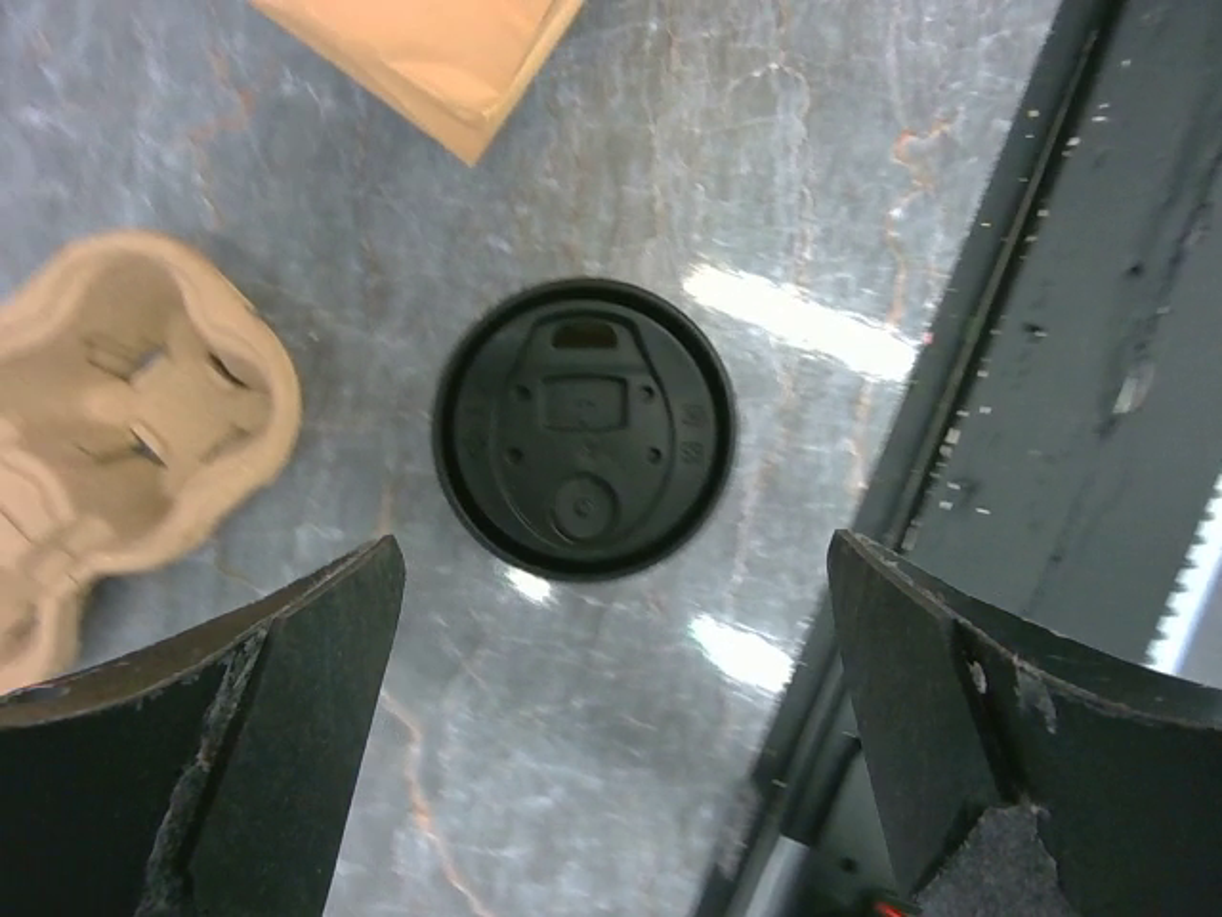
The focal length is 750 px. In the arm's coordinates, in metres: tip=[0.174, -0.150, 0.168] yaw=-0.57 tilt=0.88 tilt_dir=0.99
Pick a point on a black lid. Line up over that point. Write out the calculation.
Black lid: pixel (583, 430)
Where the gripper would land: (615, 528)
Offset right in the picture ≈ -0.009 m
Offset up in the picture ≈ 0.027 m
Picture right, in the arm's axes = (cos(yaw), sin(yaw)) = (cos(-0.57), sin(-0.57)) = (0.842, -0.540)
Picture up, in the arm's axes = (-sin(yaw), cos(yaw)) = (0.540, 0.842)
Move = offset right * picture right + offset up * picture up = -0.009 * (0.842, -0.540) + 0.027 * (0.540, 0.842) = (0.007, 0.028) m
Target = tip + move = (0.174, -0.150) + (0.007, 0.028) = (0.181, -0.122) m
Length of the move = sqrt(0.007^2 + 0.028^2) = 0.029 m
Already lined up (within 0.02 m)? 0.029 >= 0.02, so no
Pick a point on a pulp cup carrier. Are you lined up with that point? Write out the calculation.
Pulp cup carrier: pixel (115, 402)
Where the gripper would land: (615, 528)
Offset right in the picture ≈ -0.198 m
Offset up in the picture ≈ 0.043 m
Picture right, in the arm's axes = (cos(yaw), sin(yaw)) = (cos(-0.57), sin(-0.57)) = (0.842, -0.540)
Picture up, in the arm's axes = (-sin(yaw), cos(yaw)) = (0.540, 0.842)
Move = offset right * picture right + offset up * picture up = -0.198 * (0.842, -0.540) + 0.043 * (0.540, 0.842) = (-0.143, 0.143) m
Target = tip + move = (0.174, -0.150) + (-0.143, 0.143) = (0.031, -0.007) m
Length of the move = sqrt((-0.143)^2 + 0.143^2) = 0.202 m
Lined up (within 0.02 m)? 0.202 >= 0.02, so no
